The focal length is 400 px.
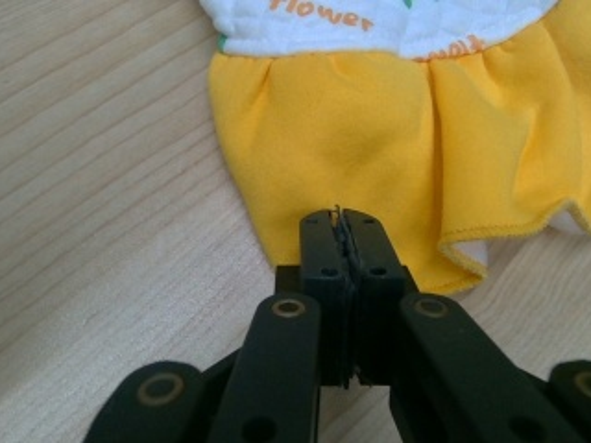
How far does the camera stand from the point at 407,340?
6.7 centimetres

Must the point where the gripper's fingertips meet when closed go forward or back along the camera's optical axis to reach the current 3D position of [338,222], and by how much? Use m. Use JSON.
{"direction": "back", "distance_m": 0.018}

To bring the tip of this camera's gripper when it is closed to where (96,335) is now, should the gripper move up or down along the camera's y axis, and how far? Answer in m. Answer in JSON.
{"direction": "down", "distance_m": 0.022}

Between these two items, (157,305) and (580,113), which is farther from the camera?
(580,113)

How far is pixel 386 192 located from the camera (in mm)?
101

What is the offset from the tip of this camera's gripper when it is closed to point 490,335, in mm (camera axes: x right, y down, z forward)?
(46, 25, 0)

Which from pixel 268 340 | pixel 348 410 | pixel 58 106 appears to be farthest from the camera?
pixel 58 106

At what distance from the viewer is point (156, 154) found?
0.122m

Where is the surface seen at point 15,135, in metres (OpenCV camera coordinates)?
(-0.084, -0.026, 0.120)

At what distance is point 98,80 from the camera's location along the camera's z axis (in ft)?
0.421

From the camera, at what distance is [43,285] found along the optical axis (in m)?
0.107

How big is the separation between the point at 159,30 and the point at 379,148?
8.7 cm

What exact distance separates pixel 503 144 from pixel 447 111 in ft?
0.065

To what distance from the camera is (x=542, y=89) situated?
12.9 centimetres

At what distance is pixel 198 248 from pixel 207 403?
2.39 inches

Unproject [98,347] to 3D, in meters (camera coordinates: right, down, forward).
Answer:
(-0.051, 0.033, 0.103)

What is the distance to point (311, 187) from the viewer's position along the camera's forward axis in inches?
3.89

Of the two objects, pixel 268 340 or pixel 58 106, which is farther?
pixel 58 106

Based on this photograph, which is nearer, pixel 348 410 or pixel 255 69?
pixel 348 410

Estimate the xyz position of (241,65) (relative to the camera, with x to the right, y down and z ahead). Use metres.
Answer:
(-0.017, -0.050, 0.128)

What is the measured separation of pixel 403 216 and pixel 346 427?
56mm

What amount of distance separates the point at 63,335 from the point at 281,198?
6.7 centimetres

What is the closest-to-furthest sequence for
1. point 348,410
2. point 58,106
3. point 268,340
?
1. point 268,340
2. point 348,410
3. point 58,106

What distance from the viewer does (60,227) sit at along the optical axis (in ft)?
0.369

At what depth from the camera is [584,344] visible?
11.4 cm

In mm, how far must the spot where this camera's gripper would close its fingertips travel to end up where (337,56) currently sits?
61
